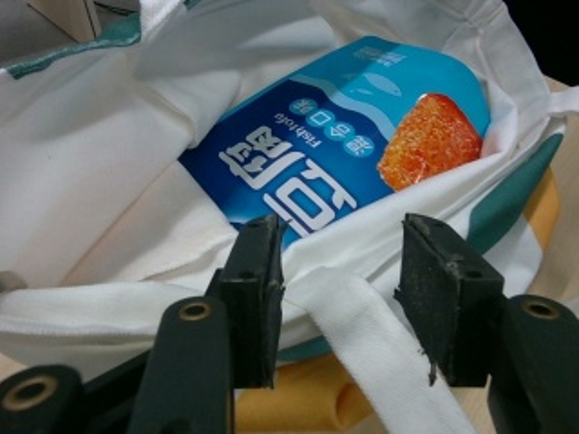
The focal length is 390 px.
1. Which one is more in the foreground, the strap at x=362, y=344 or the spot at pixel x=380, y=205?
the strap at x=362, y=344
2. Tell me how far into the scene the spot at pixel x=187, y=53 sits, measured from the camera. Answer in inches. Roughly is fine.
9 inches
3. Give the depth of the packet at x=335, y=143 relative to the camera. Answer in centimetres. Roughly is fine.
22 centimetres
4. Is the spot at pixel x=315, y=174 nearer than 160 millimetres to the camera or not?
no
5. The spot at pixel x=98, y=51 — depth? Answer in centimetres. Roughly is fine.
17 centimetres
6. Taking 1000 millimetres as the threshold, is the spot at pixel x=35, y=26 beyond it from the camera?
yes
